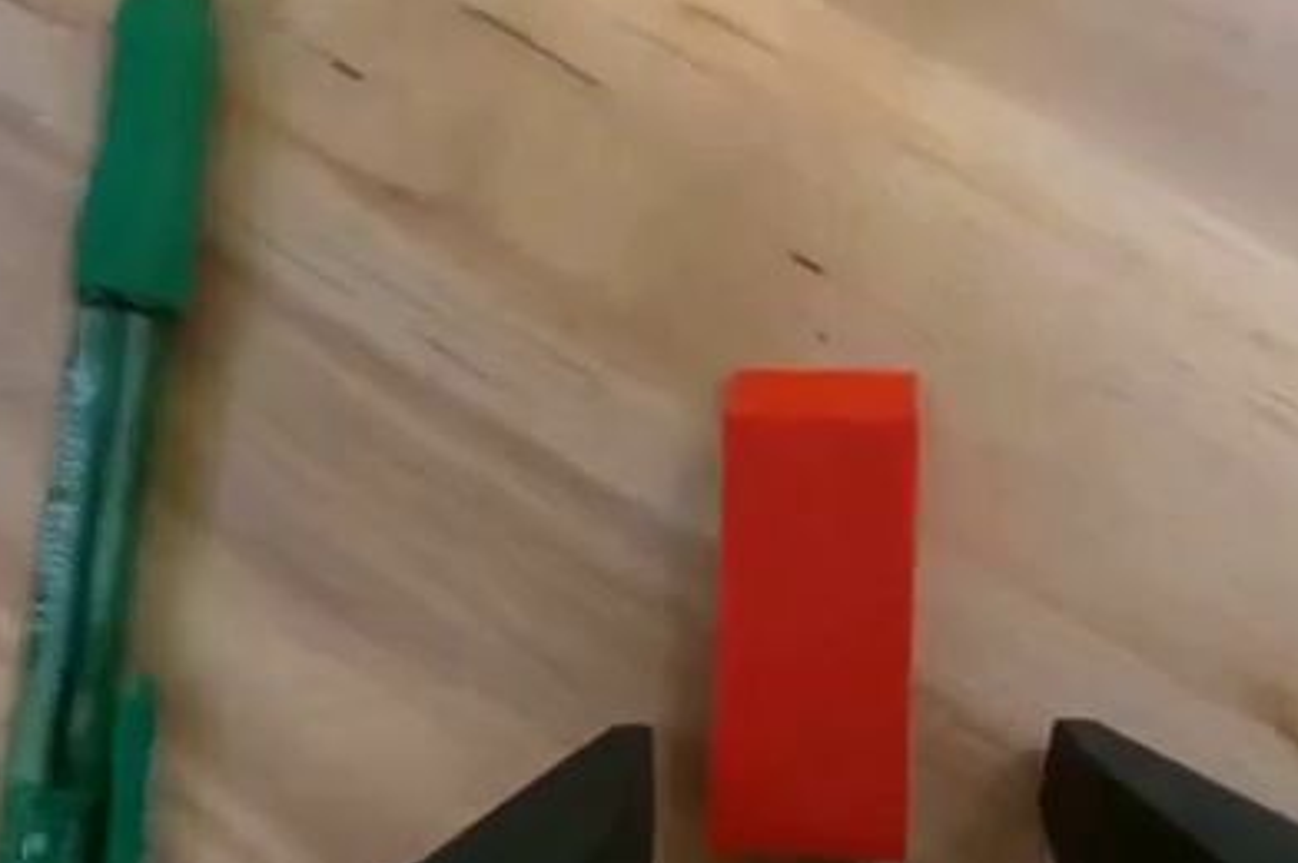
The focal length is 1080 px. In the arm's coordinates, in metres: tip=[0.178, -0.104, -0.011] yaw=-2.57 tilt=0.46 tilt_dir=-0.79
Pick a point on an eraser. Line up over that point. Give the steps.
Eraser: pixel (821, 429)
Spot straight below the gripper: (869, 764)
Error right in the image ≈ -0.004 m
Error up in the image ≈ 0.034 m
Image right, in the arm's axes = (cos(yaw), sin(yaw)) = (cos(-2.57), sin(-2.57)) = (-0.841, -0.541)
Image up, in the arm's axes = (-sin(yaw), cos(yaw)) = (0.541, -0.841)
Move = error right × image right + error up × image up = -0.004 × (-0.841, -0.541) + 0.034 × (0.541, -0.841) = (0.022, -0.026) m
Goal = tip + move = (0.178, -0.104) + (0.022, -0.026) = (0.200, -0.130) m
Distance to move = √(0.022² + (-0.026)²) = 0.034 m
Lined up before the move (within 0.02 m)? 0.034 ≥ 0.02, so no
